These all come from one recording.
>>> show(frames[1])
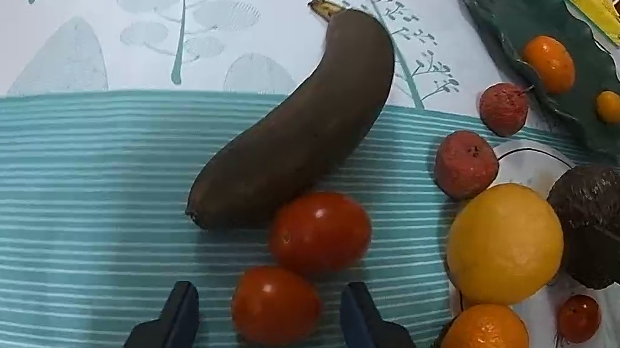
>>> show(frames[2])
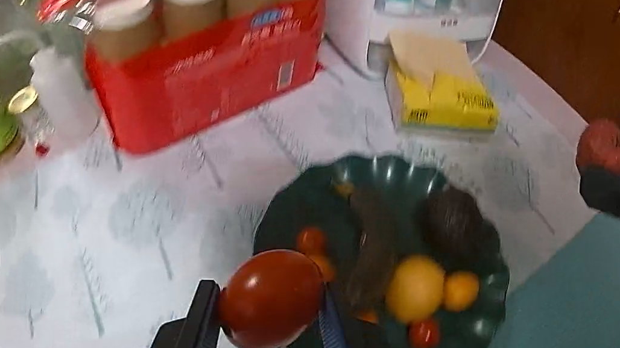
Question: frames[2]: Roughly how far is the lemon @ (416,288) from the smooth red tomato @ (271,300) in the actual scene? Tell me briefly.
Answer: Close to 20.2cm.

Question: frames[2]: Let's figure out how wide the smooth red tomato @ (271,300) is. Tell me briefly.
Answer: Close to 3.5cm.

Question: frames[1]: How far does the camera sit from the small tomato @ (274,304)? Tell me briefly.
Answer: Maybe 10.9cm.

